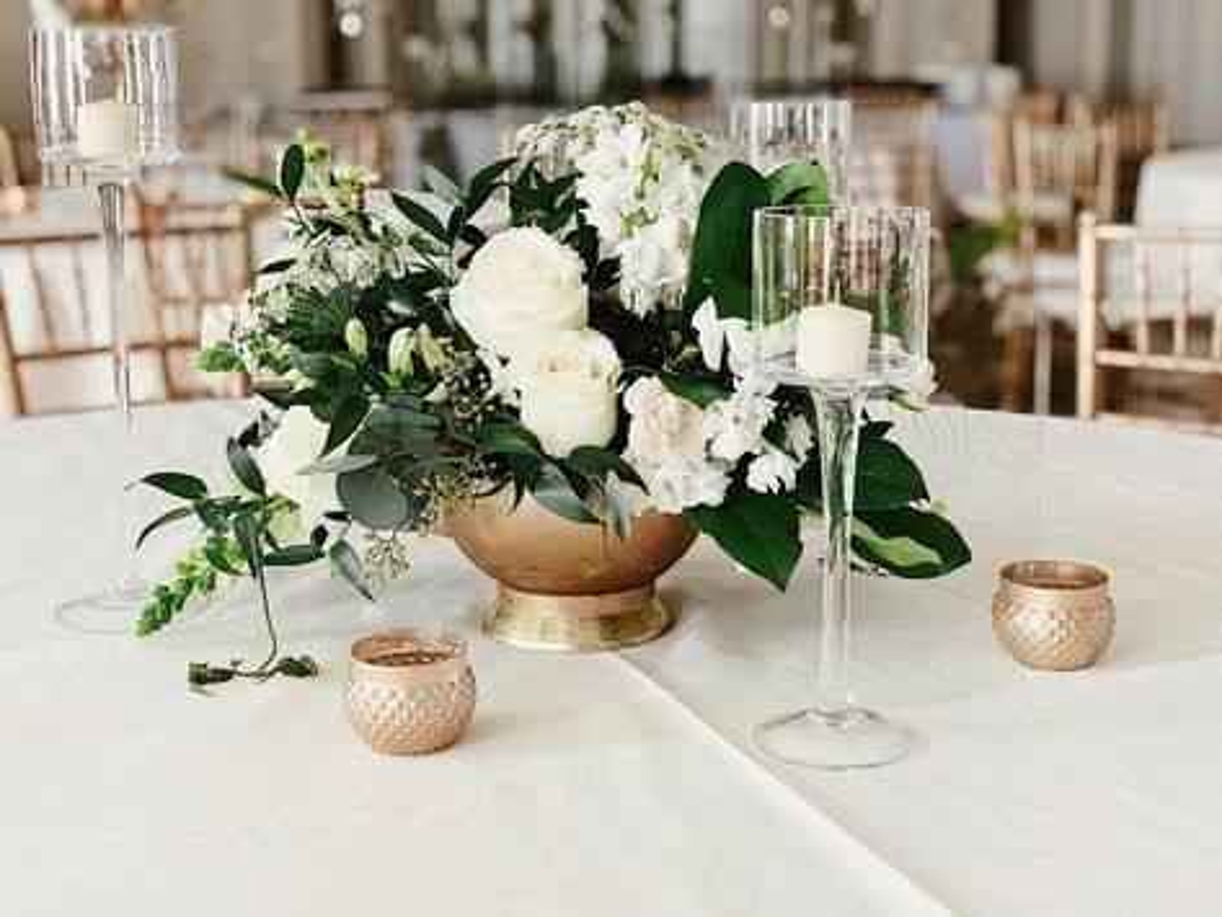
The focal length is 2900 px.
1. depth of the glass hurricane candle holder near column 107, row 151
2.0m
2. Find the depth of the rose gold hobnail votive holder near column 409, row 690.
1.7m
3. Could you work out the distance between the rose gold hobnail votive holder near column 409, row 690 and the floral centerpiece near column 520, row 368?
0.2m
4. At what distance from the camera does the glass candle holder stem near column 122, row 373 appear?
2.0m
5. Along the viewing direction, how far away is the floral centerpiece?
1.8m
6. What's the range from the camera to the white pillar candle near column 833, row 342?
1.6m
